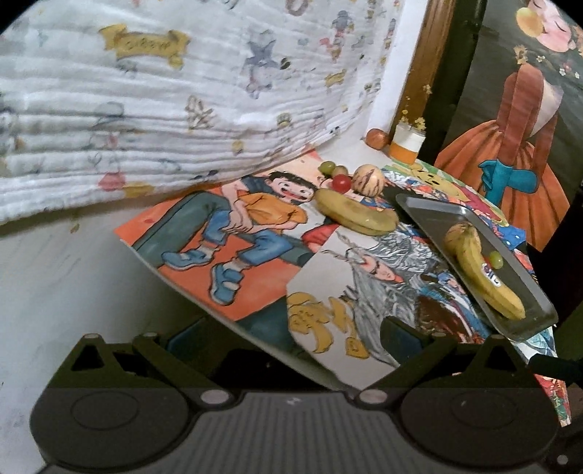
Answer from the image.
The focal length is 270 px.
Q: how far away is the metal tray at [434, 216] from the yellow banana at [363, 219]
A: Looks like 20.7 centimeters.
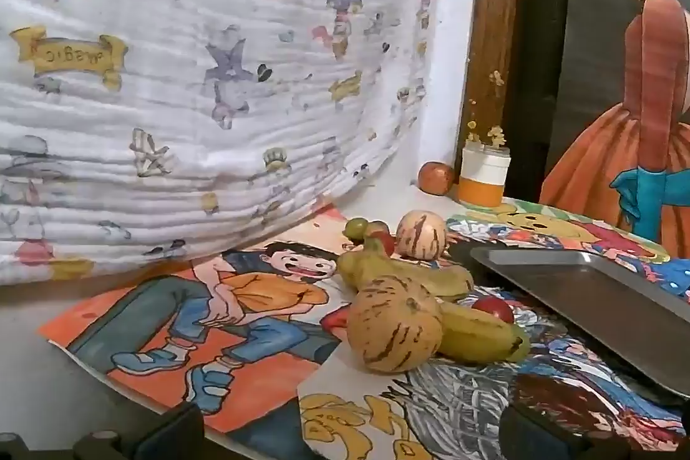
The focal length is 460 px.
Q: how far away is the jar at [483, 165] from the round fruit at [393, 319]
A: Looks like 56.9 centimeters.
